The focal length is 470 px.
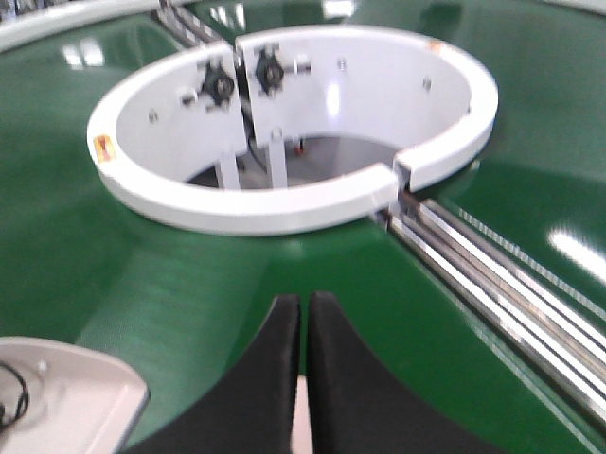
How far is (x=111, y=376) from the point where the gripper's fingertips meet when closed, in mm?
346

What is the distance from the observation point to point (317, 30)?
3.252 feet

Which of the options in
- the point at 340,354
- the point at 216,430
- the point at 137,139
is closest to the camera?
the point at 216,430

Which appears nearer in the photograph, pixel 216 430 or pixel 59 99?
pixel 216 430

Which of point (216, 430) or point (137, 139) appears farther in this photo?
point (137, 139)

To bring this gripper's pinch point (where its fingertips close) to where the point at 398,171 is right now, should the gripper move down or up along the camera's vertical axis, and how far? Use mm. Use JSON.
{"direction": "up", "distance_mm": 80}

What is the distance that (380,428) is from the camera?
0.218 feet

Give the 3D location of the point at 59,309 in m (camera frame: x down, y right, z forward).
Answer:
(0.101, -0.253, 0.487)

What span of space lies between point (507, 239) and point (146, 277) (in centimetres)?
40.4

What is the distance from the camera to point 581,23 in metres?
1.045

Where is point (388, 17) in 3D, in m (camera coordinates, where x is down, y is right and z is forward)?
(-0.480, 0.207, 1.160)

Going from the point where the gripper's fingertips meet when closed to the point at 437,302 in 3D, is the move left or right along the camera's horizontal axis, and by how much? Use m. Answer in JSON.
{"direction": "right", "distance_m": 0.132}

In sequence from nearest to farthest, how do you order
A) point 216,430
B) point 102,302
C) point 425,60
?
point 216,430 → point 102,302 → point 425,60

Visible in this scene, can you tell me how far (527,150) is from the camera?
0.671 m

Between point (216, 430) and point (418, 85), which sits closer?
point (216, 430)

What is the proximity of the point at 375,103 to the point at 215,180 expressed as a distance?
15.88 inches

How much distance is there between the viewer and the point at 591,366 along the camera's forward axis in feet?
1.329

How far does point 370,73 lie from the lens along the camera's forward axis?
38.57 inches

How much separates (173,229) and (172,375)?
0.200 meters

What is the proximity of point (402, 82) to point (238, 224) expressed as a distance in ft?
1.824

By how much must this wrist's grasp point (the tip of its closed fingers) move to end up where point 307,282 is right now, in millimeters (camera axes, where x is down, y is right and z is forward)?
(44, 3, 374)

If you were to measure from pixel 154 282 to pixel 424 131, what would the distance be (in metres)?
0.633

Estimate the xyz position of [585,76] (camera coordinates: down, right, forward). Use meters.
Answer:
(-0.244, 0.503, 0.847)

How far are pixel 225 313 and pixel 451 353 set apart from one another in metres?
0.216

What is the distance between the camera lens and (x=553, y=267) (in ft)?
1.634

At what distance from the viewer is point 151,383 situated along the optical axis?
414 mm

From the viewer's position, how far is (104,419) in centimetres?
38.8
